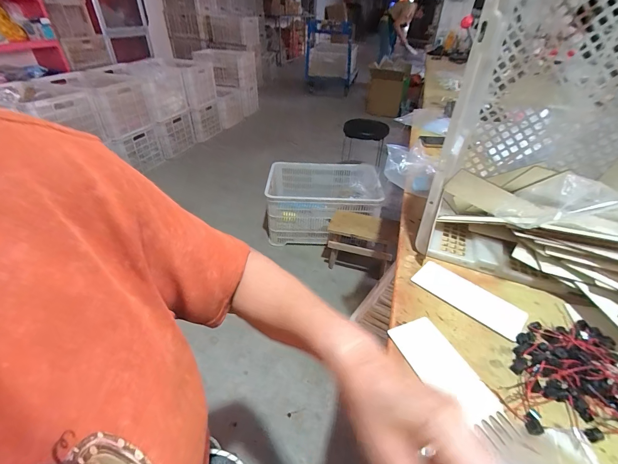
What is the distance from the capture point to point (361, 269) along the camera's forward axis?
1531mm

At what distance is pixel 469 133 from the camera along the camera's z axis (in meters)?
0.54

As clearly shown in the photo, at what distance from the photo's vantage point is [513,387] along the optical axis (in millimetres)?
335

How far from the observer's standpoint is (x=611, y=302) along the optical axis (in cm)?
38.7

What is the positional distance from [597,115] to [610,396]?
39.5 cm

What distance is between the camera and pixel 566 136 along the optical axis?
0.47 m

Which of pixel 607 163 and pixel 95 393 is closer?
pixel 95 393

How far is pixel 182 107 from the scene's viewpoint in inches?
94.70

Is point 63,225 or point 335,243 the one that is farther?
point 335,243

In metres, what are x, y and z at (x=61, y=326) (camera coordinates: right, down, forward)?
(-0.144, 0.055, 0.172)

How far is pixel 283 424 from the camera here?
37.48 inches

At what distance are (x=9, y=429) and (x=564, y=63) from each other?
27.42 inches

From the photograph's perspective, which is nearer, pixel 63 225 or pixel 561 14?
pixel 63 225

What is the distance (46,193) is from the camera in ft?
0.56

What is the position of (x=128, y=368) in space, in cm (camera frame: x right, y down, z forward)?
(-13.1, 9.9, 21.5)

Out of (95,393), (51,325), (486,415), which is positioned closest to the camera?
(51,325)

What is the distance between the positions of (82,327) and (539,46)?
647 mm

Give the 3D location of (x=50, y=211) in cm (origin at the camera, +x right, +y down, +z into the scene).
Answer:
(-15.1, -1.2, 17.4)

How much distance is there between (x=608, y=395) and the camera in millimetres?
321

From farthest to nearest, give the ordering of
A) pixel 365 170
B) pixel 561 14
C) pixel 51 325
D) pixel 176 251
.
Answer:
pixel 365 170 > pixel 561 14 > pixel 176 251 > pixel 51 325

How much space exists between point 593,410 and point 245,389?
0.97 meters

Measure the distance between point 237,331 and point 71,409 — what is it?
113.9cm

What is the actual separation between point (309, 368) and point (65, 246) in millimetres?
1058
